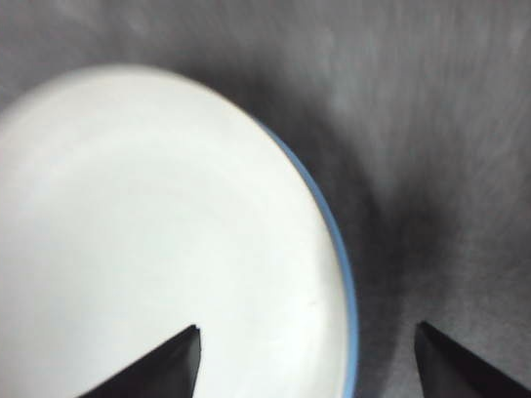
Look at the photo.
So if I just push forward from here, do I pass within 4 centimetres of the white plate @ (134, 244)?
no
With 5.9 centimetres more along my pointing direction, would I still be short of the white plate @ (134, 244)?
yes
